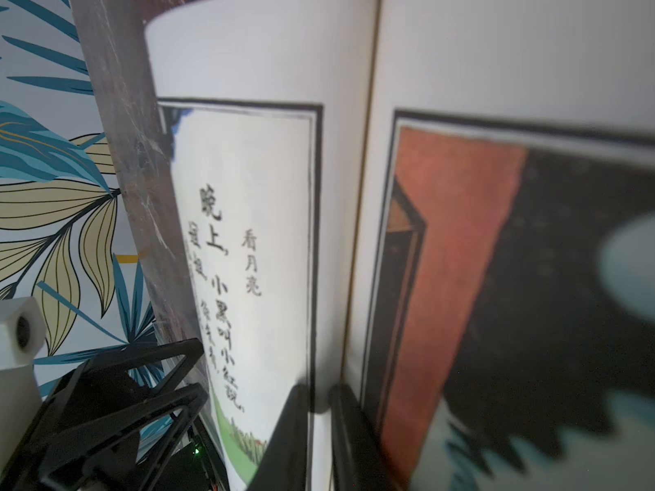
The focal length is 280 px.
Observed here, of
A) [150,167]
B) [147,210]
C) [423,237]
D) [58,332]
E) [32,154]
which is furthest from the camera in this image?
[58,332]

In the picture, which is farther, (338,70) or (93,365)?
(93,365)

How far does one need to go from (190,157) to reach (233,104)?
0.091 feet

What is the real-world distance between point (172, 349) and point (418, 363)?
0.710ft

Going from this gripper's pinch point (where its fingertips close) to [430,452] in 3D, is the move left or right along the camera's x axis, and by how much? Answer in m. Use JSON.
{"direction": "right", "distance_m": 0.029}

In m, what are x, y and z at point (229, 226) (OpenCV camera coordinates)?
(-0.030, -0.005, 0.083)

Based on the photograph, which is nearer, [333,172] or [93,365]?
[333,172]

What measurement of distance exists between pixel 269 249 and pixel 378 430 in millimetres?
58

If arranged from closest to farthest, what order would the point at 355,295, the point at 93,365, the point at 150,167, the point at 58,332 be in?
the point at 355,295
the point at 93,365
the point at 150,167
the point at 58,332

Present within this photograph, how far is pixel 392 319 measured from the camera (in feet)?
0.236

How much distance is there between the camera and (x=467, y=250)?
56mm

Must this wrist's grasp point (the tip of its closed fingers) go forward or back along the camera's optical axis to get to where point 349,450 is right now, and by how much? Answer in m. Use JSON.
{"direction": "back", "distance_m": 0.029}

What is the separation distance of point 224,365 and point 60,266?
1.807 feet

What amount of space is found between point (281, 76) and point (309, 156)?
0.057 ft

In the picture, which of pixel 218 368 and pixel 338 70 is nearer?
pixel 338 70

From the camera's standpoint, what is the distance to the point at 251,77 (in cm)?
6.5

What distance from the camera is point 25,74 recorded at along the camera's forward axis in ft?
1.264

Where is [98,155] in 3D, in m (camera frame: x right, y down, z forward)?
(-0.397, -0.146, 0.465)

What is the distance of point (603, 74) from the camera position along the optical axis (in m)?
0.039

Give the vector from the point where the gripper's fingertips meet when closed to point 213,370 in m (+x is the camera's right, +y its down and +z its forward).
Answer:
(-0.049, 0.003, 0.028)

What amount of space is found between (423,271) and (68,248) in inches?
24.52

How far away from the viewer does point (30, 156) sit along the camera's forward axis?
0.409m

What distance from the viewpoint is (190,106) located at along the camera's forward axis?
8.1cm

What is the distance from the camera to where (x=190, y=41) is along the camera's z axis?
0.075m

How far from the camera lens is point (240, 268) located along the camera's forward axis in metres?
0.086

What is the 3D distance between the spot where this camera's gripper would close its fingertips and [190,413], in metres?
0.140

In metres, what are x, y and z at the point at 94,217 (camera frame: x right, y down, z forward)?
(-0.418, -0.047, 0.483)
